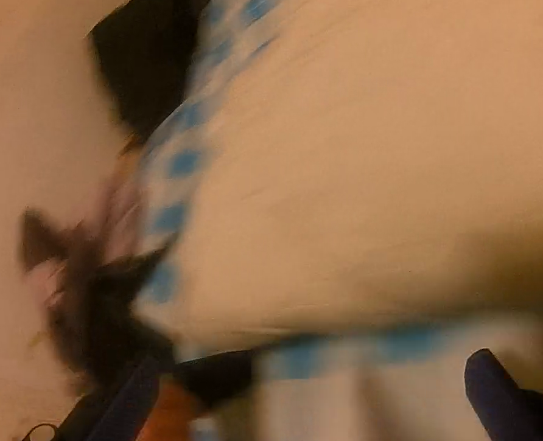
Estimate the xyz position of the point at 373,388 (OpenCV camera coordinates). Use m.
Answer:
(0.054, 0.090, 0.182)

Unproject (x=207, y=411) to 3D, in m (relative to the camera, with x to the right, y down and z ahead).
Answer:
(-0.064, 0.177, 0.317)

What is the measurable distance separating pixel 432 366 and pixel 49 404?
0.865m

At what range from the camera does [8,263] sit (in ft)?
2.404

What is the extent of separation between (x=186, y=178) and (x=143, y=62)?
413 mm

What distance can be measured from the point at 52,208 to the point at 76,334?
1.457ft

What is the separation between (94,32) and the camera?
0.886 m

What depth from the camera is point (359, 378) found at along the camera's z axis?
19.5cm

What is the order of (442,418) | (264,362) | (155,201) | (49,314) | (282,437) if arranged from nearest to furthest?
(442,418) → (282,437) → (264,362) → (49,314) → (155,201)

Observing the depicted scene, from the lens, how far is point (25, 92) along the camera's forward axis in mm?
864

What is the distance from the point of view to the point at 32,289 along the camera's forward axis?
1.902ft

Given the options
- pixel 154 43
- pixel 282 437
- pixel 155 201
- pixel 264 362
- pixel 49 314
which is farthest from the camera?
pixel 154 43

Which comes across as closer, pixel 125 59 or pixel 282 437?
pixel 282 437

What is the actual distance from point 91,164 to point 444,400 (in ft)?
3.130

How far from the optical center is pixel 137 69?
33.64 inches

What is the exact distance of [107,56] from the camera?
34.59 inches

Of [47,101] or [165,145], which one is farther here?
[47,101]

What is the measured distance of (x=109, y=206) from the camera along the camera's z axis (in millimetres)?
607

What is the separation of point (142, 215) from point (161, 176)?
0.081 m

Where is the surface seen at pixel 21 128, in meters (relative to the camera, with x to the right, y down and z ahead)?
(-0.683, -0.261, 0.833)

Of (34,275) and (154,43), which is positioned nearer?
(34,275)

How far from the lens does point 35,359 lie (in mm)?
696

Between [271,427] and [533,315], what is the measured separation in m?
0.229
